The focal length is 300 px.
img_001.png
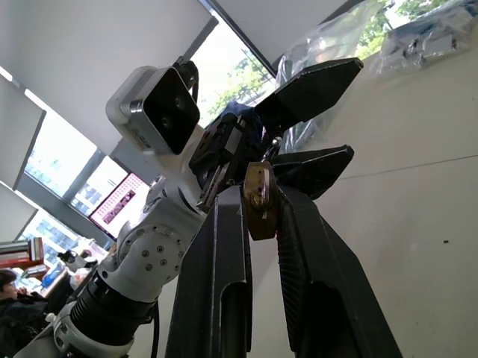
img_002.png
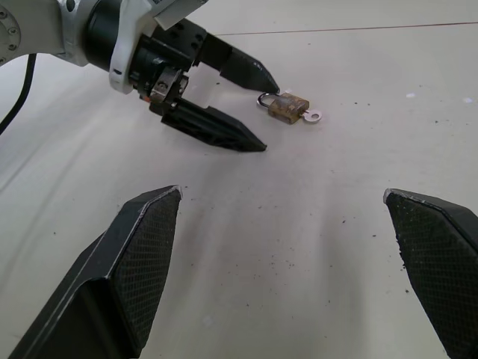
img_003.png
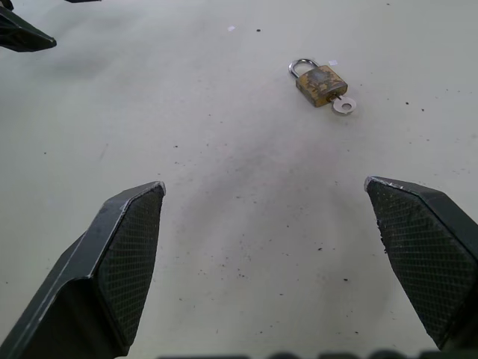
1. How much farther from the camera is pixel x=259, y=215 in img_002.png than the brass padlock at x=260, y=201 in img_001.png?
8.6 centimeters
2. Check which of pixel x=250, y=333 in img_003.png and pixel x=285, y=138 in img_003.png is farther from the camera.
Pixel x=285, y=138 in img_003.png
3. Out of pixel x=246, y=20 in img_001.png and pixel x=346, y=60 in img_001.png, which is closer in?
Pixel x=346, y=60 in img_001.png
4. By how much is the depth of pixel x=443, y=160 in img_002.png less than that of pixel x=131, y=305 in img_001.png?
5.2 centimeters
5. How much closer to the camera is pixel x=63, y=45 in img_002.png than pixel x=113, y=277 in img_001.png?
3.1 centimeters
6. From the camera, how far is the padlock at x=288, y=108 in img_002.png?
22.0 centimeters
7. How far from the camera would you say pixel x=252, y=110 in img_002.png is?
23.1 centimeters
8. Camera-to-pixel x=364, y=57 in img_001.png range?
56.7 centimeters
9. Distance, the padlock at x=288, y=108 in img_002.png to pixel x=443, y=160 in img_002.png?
10.5 centimeters
